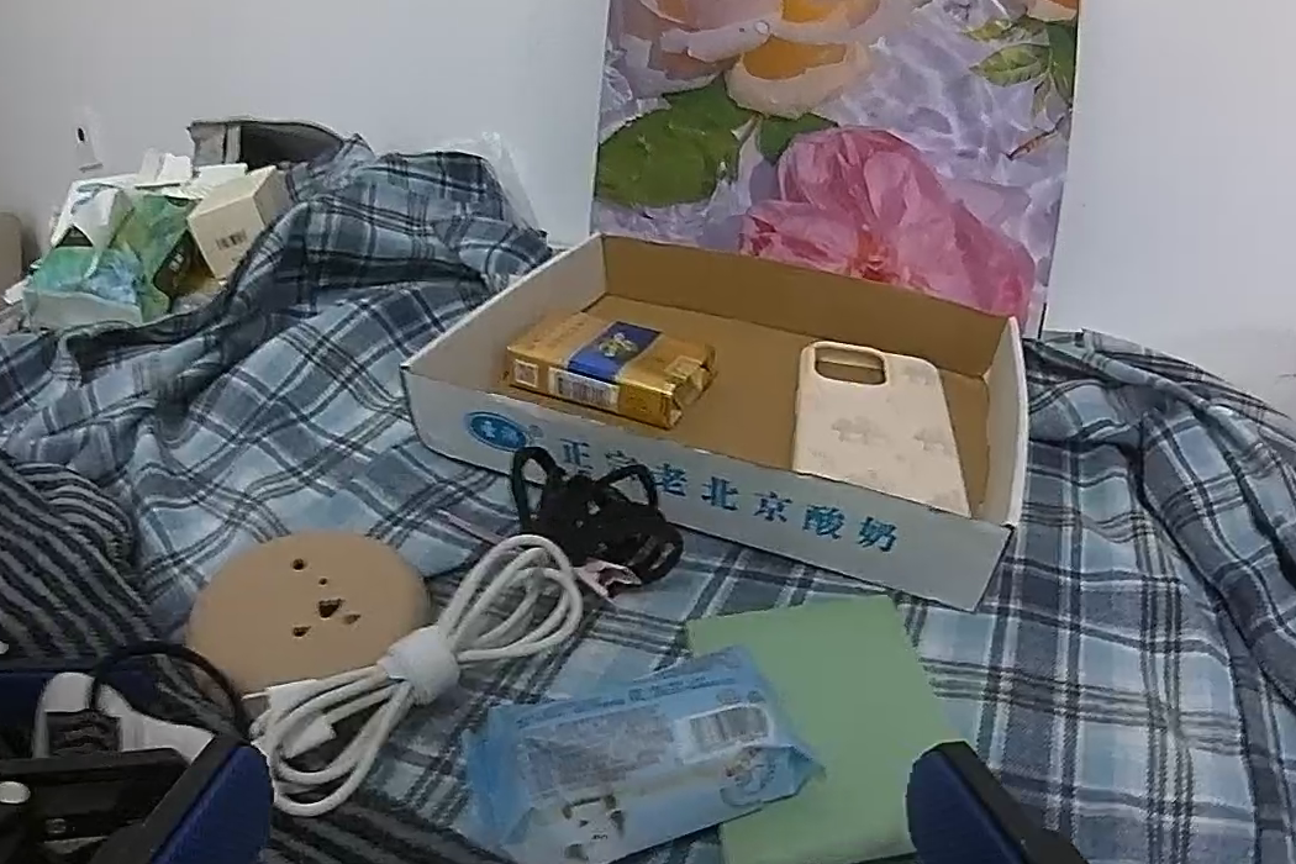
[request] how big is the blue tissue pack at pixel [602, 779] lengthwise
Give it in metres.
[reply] around 0.077 metres
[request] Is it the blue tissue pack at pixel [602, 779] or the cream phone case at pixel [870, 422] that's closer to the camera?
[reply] the blue tissue pack
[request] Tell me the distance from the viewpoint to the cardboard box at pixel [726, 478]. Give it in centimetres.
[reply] around 25.2 centimetres
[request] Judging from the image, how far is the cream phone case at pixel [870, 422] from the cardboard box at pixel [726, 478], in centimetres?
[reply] around 9.9 centimetres
